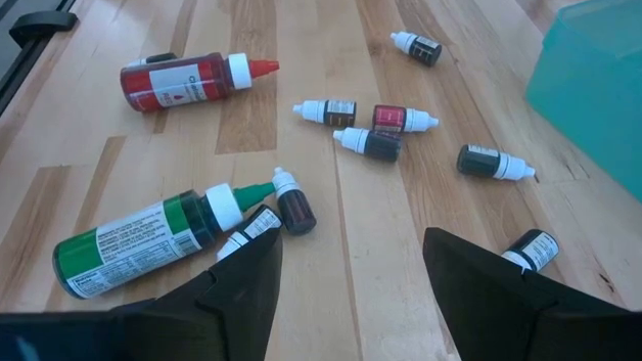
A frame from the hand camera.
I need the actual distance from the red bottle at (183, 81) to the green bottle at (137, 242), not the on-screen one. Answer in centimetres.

Approximately 13.7 cm.

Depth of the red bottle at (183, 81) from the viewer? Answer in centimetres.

Approximately 25.7 cm.

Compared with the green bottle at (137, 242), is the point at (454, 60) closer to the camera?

No.

